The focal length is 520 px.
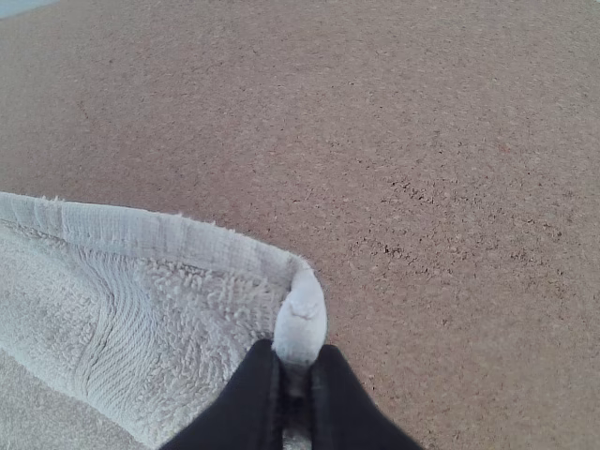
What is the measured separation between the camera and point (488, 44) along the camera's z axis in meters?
0.197

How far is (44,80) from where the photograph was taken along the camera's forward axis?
0.258 metres

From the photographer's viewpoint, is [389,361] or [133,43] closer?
[389,361]

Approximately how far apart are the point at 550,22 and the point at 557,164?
0.232ft

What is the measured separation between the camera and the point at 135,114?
23.4 cm

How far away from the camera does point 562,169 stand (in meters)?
0.183

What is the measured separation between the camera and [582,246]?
0.177m

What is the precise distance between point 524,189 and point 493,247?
1.05 inches

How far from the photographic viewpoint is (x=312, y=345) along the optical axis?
3.69 inches

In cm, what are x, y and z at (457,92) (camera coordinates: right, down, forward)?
(6.2, -6.0, 19.8)

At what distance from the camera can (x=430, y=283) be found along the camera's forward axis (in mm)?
191

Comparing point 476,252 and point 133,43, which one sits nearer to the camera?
point 476,252

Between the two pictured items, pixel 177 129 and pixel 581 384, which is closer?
pixel 581 384

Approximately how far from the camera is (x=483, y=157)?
19.2 cm

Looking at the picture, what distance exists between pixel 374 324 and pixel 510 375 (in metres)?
0.058

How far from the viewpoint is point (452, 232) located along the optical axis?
0.627 ft

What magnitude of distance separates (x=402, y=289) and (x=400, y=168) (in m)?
0.047

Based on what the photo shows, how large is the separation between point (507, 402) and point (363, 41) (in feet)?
0.532

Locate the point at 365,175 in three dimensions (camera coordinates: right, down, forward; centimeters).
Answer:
(2.3, -2.4, 20.3)

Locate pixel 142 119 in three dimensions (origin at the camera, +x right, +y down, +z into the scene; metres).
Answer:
(-0.080, -0.057, 0.233)

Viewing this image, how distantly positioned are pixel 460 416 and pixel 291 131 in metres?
0.135
